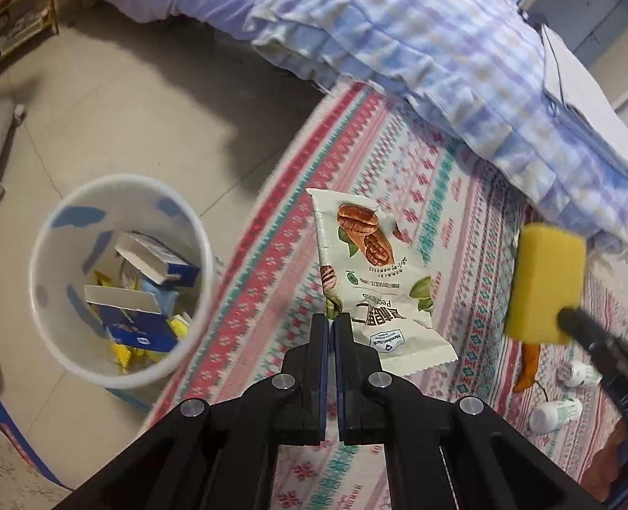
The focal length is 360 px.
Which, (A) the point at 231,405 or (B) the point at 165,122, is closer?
(A) the point at 231,405

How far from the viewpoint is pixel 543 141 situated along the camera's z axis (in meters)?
0.266

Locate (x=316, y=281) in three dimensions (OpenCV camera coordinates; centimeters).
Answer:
(0.2, 2.1, 23.9)

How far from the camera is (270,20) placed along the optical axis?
33.2 cm

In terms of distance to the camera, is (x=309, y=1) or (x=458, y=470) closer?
(x=458, y=470)

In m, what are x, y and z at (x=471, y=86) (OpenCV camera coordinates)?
(0.186, -0.201, 0.277)

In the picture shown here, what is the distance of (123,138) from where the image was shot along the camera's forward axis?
0.577 meters

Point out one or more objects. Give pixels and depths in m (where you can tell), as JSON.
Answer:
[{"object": "white trash bin", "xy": [53, 231]}, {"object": "plaid blanket", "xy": [417, 44], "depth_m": 0.287}, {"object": "rug", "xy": [379, 149], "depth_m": 0.310}, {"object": "white pecan snack wrapper", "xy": [374, 283], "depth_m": 0.131}, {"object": "orange peel", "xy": [527, 367], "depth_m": 0.263}]

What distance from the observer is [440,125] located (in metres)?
0.326

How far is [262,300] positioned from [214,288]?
39 mm

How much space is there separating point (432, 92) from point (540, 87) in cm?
15.1

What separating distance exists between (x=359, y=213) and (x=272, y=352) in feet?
0.420

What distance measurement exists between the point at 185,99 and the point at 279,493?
827 mm

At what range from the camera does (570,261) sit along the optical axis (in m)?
0.159

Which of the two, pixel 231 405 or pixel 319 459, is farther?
pixel 319 459

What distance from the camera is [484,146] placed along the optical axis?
303 millimetres

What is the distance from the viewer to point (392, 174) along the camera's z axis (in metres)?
0.302

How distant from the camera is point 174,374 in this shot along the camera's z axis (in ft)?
0.639
